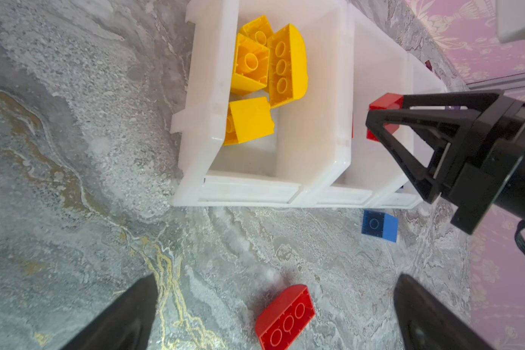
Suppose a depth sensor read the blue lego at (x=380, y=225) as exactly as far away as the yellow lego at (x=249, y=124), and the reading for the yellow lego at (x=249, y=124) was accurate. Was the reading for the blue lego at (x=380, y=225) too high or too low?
too low

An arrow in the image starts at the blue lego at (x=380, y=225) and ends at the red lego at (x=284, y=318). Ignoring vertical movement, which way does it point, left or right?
left

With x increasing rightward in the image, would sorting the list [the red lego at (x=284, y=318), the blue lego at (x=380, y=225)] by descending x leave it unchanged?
no

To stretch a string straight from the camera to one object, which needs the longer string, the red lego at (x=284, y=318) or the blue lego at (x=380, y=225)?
the blue lego

